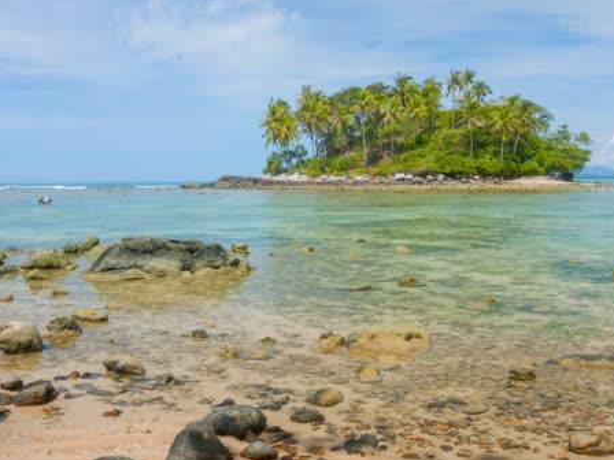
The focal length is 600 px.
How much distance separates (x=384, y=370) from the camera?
763cm

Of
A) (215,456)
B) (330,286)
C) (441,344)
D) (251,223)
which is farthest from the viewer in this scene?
(251,223)

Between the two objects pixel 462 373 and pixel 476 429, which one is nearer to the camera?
pixel 476 429

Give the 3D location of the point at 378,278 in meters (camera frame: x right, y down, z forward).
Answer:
(1.77, 1.20, 14.78)

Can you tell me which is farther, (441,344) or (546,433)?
(441,344)

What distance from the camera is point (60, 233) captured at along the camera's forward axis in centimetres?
3008

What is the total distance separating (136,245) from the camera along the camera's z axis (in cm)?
1647

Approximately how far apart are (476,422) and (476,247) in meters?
15.9

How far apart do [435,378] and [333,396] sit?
150cm

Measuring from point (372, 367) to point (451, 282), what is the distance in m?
7.09

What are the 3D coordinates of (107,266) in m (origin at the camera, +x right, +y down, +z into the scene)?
(-5.24, 0.96, 15.79)

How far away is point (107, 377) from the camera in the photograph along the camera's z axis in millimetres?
7381

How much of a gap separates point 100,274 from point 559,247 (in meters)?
15.2

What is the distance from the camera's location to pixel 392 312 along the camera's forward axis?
11.0 m

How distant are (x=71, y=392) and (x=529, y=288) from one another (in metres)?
9.94

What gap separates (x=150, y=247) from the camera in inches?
647

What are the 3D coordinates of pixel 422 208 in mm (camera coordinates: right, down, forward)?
(8498, -1555, 44179)

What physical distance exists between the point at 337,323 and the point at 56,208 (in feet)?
164

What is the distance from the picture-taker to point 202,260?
16507mm

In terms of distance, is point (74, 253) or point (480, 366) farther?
point (74, 253)

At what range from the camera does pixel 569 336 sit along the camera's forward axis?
30.3ft

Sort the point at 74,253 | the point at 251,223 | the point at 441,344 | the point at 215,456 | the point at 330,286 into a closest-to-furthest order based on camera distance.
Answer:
the point at 215,456 < the point at 441,344 < the point at 330,286 < the point at 74,253 < the point at 251,223

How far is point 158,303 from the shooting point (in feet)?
39.9
